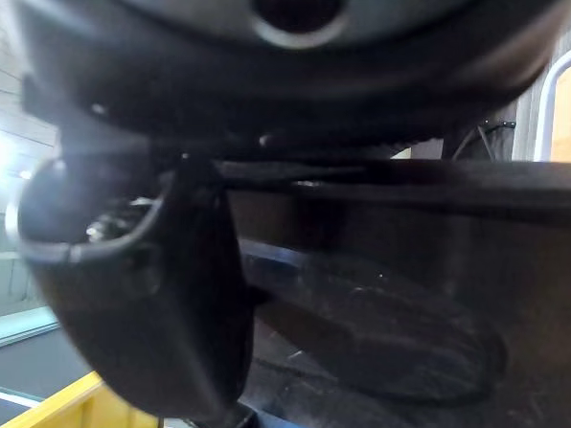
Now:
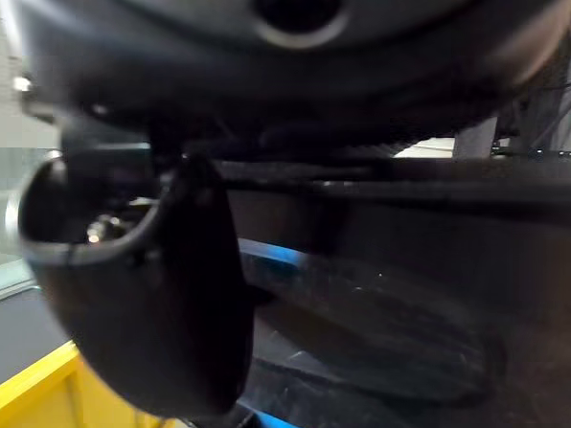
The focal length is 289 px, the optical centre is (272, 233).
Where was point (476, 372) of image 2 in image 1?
on the gripper
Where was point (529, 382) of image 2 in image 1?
on the gripper
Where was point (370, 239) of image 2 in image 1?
on the gripper
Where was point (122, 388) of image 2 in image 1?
on the gripper
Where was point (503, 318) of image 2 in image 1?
on the gripper
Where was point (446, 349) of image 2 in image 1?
on the gripper
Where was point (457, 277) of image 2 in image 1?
on the gripper
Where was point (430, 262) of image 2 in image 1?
on the gripper
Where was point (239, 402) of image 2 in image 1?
on the gripper
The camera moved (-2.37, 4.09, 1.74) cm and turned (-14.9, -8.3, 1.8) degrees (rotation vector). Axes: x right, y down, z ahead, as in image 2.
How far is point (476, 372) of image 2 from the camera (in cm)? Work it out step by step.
In image 1: it moves with the camera, so can't triangulate
Depth ≈ 7.4 cm
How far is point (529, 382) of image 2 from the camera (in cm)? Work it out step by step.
In image 1: it moves with the camera, so can't triangulate
Depth ≈ 7.0 cm
